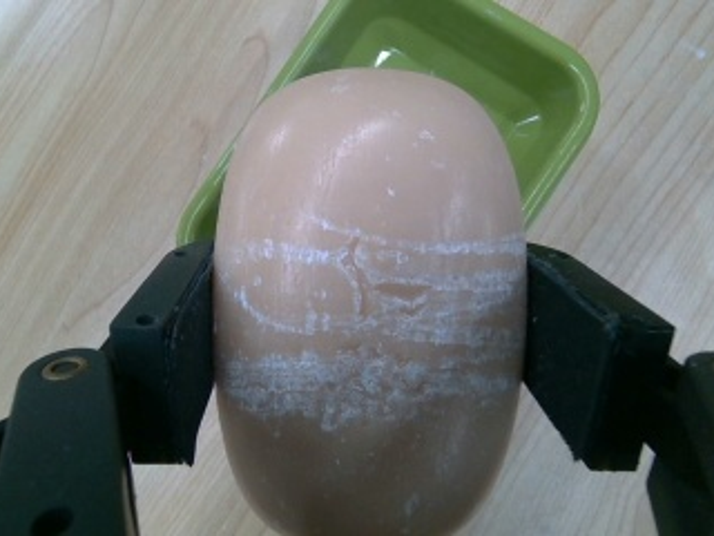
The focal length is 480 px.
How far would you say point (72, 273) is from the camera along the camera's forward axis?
182mm

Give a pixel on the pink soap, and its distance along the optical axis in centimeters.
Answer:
(369, 302), 7.4 centimeters

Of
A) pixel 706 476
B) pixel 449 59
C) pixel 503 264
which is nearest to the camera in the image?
pixel 706 476

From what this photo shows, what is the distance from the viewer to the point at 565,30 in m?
0.192

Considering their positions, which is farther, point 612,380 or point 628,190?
point 628,190

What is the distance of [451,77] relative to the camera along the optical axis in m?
0.181

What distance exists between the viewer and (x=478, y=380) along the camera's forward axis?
0.081 meters

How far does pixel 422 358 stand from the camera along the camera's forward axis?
7.6cm

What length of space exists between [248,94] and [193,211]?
65mm

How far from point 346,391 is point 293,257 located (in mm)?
22

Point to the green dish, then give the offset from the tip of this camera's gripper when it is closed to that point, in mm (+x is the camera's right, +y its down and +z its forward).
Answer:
(556, 101), offset (65, -61, 52)

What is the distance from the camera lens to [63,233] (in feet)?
0.598

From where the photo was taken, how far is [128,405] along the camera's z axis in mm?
68

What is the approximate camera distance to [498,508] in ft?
0.573

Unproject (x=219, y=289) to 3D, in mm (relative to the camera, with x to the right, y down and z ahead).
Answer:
(-24, 4, 82)

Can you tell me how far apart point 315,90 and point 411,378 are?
0.050 meters

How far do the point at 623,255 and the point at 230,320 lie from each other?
0.529 ft

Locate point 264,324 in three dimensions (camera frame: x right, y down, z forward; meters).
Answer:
(-0.015, 0.009, 0.076)

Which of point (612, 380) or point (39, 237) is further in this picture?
point (39, 237)
